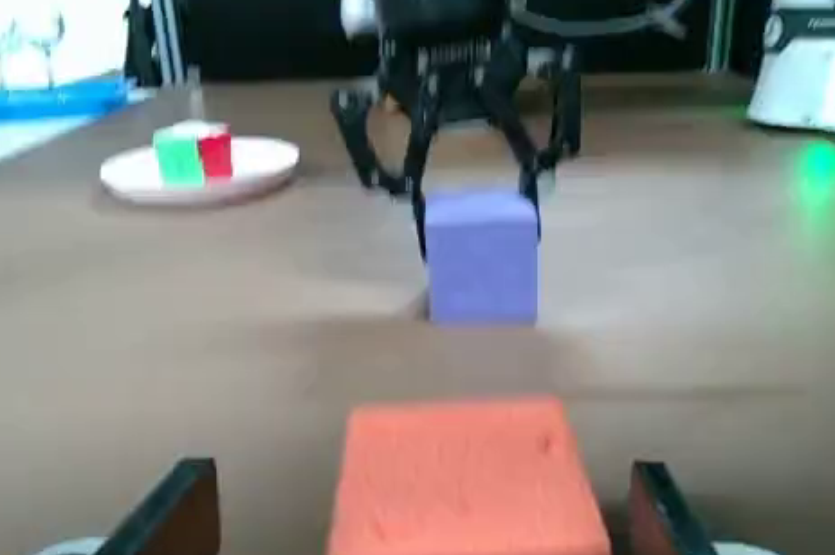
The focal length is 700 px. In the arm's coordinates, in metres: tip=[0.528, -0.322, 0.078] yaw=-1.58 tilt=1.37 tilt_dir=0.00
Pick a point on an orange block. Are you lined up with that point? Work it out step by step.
Orange block: pixel (471, 525)
Going straight down, the gripper lands at: (431, 515)
Error right in the picture ≈ 0.010 m
Error up in the picture ≈ -0.004 m
Picture right, in the arm's axes = (cos(yaw), sin(yaw)) = (cos(-1.58), sin(-1.58)) = (-0.009, -1.000)
Picture up, in the arm's axes = (-sin(yaw), cos(yaw)) = (1.000, -0.009)
Move = error right × picture right + error up × picture up = 0.010 × (-0.009, -1.000) + (-0.004) × (1.000, -0.009) = (-0.004, -0.010) m
New position = tip + move = (0.528, -0.322) + (-0.004, -0.010) = (0.524, -0.332) m
Length of the move = √((-0.004)² + (-0.010)²) = 0.011 m
Lined up (within 0.02 m)? 0.011 < 0.02, so yes
